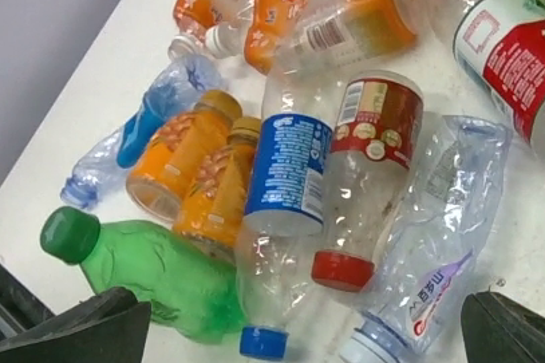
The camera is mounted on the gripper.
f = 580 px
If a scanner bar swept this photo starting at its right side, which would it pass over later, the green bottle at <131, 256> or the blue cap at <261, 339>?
The green bottle
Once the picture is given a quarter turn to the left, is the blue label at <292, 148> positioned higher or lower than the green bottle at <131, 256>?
Higher
